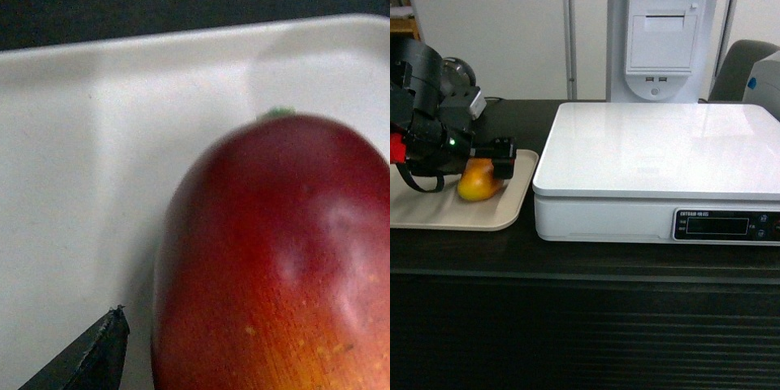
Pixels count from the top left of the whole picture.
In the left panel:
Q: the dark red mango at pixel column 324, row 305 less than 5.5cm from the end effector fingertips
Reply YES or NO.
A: YES.
